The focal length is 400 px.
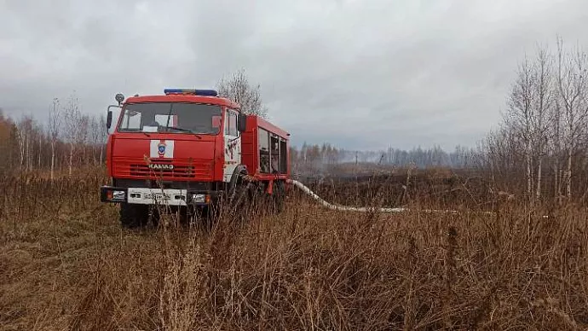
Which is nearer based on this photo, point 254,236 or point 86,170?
point 254,236

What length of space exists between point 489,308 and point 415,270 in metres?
0.68

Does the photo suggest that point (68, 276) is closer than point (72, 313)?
No

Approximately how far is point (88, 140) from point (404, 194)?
28575mm

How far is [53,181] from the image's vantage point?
13.2 m

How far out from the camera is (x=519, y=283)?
3.28 metres

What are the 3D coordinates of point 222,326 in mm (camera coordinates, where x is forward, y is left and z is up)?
(2891, 519, -1171)

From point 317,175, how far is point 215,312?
3.82 m

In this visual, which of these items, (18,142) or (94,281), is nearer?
(94,281)

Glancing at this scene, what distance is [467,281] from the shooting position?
3.23 metres

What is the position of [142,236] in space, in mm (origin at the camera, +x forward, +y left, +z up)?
(6676, 2547, -1198)

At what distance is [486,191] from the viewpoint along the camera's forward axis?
15.6ft

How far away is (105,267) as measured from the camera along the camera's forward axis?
345cm

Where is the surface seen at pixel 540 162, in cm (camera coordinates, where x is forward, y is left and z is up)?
(1611, -1003, 12)

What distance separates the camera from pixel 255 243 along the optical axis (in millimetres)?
3701

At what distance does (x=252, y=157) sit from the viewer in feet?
29.8

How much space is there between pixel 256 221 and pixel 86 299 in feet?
5.94

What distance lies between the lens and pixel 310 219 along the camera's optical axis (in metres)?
4.36

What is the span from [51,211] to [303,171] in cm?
662

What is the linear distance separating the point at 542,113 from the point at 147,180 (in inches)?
766

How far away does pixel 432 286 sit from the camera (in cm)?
302

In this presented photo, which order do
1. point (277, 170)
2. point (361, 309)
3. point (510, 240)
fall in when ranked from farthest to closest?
point (277, 170), point (510, 240), point (361, 309)

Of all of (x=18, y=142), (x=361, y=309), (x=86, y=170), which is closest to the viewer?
(x=361, y=309)
